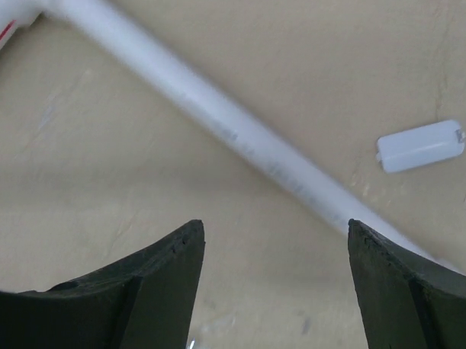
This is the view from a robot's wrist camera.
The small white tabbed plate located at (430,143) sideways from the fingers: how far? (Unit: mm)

right by 110 mm

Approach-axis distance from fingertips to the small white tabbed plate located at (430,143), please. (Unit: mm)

94 mm

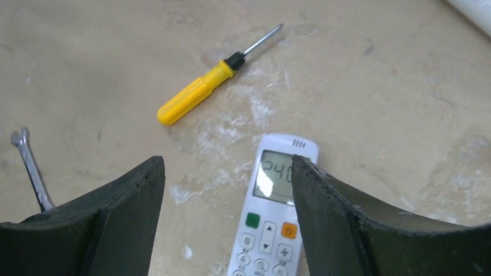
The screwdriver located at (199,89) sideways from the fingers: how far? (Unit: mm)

left by 27 mm

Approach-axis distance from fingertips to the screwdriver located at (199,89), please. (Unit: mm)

124 mm

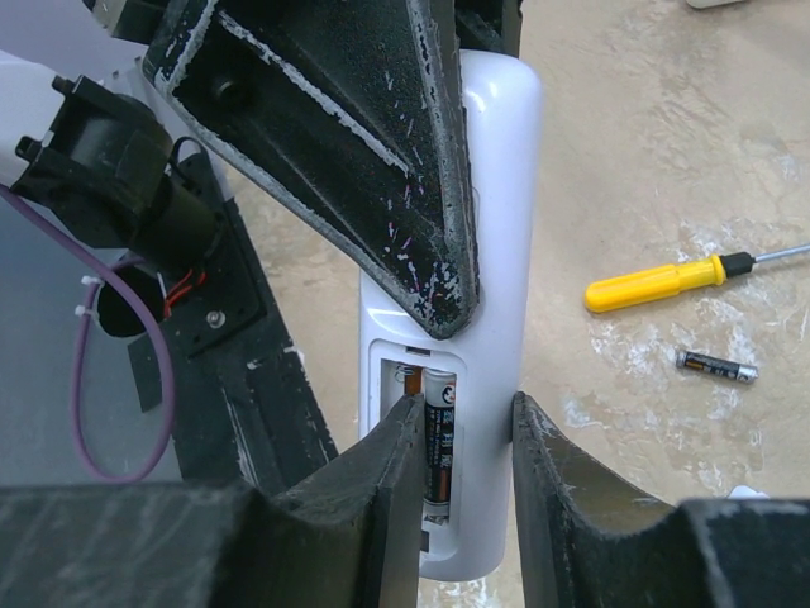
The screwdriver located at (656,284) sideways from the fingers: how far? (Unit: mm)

right by 108 mm

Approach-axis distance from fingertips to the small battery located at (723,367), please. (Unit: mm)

103 mm

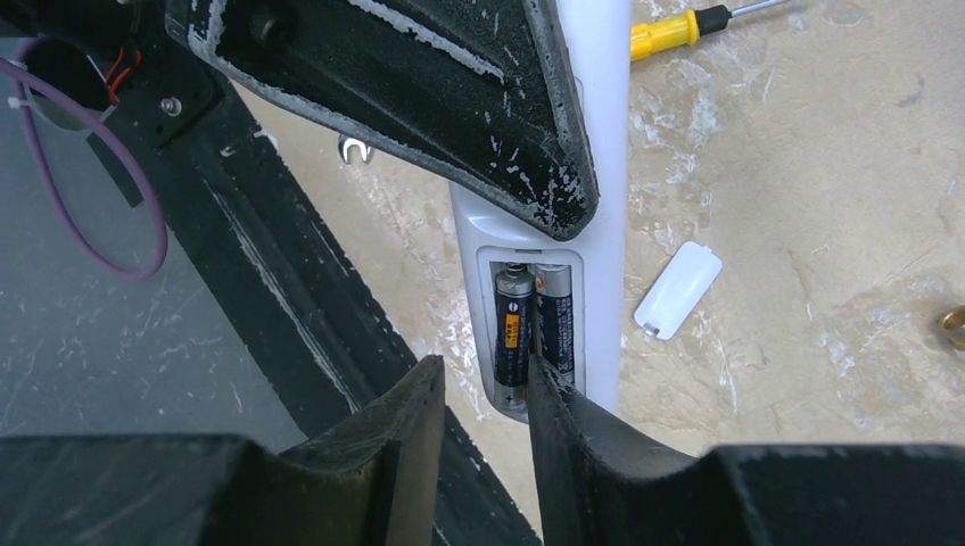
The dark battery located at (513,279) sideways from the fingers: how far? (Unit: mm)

right by 8 mm

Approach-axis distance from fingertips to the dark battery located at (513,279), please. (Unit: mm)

7 mm

